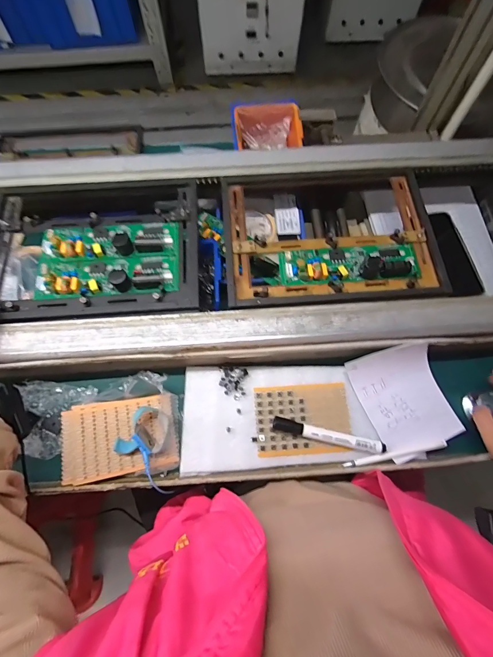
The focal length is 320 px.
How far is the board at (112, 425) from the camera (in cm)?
39.6
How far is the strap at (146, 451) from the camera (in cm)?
38.6
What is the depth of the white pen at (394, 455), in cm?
39.6
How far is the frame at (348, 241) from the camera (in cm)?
46.1
